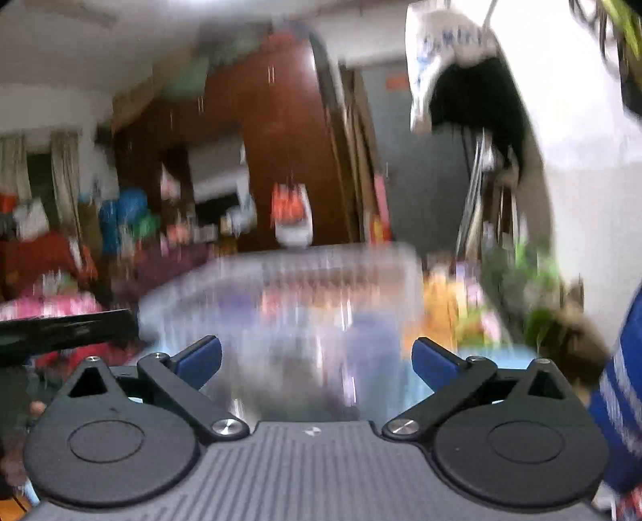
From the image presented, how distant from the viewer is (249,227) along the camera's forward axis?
105.91 inches

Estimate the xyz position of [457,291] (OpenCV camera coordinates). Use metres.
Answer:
(0.495, 0.111, 1.003)

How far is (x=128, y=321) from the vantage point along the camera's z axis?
24.6 centimetres

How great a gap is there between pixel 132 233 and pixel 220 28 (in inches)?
92.54

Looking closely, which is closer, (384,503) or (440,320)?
(384,503)

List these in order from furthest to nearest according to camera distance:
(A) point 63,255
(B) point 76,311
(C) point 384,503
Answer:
1. (A) point 63,255
2. (B) point 76,311
3. (C) point 384,503

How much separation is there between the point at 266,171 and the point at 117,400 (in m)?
2.597

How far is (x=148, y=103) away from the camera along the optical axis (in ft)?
8.703

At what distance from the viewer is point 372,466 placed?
0.046 m

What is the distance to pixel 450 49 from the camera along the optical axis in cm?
90.1

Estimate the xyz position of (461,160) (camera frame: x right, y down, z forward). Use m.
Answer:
(1.227, -0.878, 2.319)

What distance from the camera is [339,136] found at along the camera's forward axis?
7.988ft

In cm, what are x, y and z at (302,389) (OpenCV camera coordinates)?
(-1.6, 11.2, 24.5)

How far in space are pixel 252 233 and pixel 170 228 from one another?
1.108m

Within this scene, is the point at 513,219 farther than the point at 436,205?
No

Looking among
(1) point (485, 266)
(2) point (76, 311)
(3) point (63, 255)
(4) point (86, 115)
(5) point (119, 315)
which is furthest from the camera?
(4) point (86, 115)

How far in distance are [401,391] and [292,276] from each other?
207mm

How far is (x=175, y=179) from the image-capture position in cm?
306.8

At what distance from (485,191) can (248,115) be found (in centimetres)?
202.7

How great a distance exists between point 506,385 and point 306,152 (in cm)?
245.9

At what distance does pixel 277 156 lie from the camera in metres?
2.426

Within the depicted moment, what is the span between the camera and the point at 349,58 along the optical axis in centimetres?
249.3
